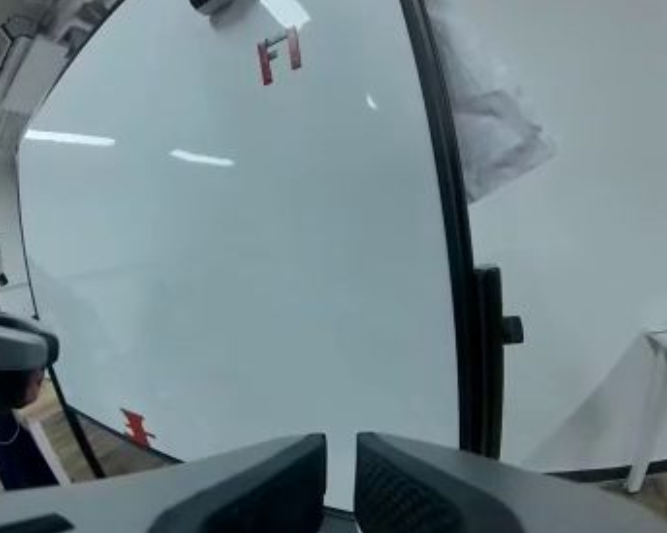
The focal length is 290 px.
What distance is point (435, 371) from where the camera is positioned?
25.9 centimetres

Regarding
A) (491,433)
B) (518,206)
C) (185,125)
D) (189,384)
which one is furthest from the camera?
(518,206)

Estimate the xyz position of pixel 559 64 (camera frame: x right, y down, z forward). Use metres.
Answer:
(0.453, -0.423, 0.450)

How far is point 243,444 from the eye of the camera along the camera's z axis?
375 mm

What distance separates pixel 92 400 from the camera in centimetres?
60.5

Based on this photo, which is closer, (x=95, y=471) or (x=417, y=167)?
(x=417, y=167)

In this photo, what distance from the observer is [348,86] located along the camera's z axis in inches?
10.14

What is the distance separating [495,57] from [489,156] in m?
0.099

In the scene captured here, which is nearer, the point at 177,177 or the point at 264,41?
the point at 264,41

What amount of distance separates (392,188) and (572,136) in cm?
42.3

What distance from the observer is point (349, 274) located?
0.282 m

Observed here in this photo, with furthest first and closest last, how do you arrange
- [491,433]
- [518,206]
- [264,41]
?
[518,206] → [264,41] → [491,433]

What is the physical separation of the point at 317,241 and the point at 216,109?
206 mm

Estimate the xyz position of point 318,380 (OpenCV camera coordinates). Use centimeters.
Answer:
(-1.7, 12.8, 31.1)

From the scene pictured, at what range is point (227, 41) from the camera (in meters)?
0.300

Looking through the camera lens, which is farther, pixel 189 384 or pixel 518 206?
pixel 518 206

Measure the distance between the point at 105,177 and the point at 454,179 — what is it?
1.757ft

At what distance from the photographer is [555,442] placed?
0.624 meters

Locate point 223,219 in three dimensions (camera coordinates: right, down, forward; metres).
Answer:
(-0.128, -0.056, 0.333)

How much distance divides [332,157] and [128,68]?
1.353ft

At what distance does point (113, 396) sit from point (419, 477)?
74.2cm

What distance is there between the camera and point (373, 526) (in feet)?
0.277

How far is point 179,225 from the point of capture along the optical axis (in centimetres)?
36.4
